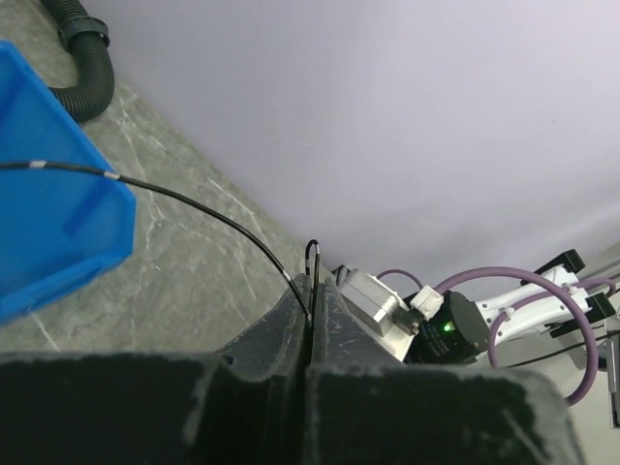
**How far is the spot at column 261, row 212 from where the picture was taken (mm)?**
780

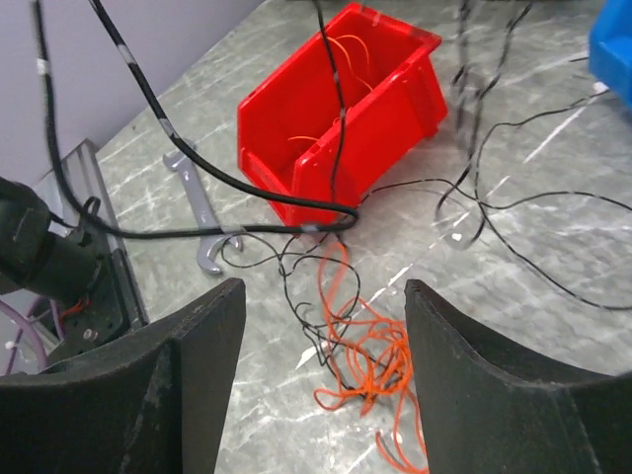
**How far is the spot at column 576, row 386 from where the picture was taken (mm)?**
39

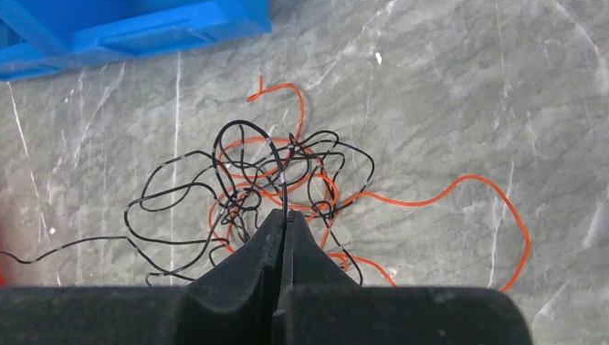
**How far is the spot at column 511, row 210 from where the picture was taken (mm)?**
223

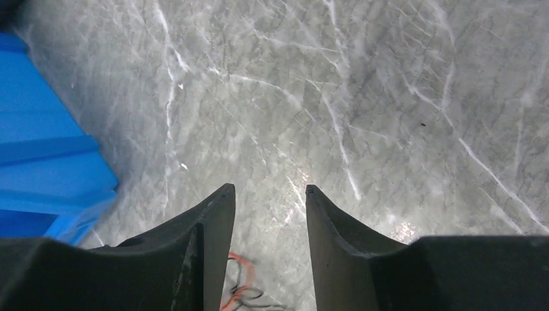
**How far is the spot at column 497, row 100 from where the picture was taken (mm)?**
173

